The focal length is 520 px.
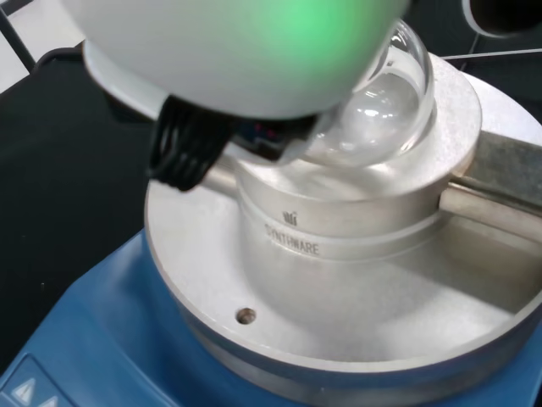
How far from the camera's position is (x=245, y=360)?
14.9 centimetres

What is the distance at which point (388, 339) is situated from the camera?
138mm

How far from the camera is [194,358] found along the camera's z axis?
0.176m

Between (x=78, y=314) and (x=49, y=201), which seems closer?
(x=78, y=314)

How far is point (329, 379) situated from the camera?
138 mm

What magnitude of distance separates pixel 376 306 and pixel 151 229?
0.077 meters

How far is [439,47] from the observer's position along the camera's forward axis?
379 millimetres

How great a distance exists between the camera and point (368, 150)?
14.2 cm

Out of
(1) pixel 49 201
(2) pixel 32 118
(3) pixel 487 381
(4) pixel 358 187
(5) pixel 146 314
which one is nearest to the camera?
(4) pixel 358 187

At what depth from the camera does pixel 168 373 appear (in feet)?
0.559

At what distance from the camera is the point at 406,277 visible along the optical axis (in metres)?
0.149

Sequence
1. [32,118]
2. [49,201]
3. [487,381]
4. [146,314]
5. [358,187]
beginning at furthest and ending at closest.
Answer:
[32,118] → [49,201] → [146,314] → [487,381] → [358,187]

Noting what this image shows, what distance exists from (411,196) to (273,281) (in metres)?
0.047

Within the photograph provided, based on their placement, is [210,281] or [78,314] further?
[78,314]

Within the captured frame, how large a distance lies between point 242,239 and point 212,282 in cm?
1.8

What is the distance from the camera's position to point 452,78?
163 mm

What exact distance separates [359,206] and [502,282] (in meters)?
0.047

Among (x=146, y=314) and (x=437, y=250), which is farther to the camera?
(x=146, y=314)

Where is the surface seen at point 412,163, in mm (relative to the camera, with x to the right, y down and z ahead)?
(38, -11, 142)

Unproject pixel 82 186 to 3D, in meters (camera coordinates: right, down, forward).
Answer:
(-0.119, -0.011, 0.325)

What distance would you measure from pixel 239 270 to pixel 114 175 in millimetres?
197

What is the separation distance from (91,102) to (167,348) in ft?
0.857

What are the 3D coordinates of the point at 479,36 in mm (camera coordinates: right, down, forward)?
(151, -123, 383)
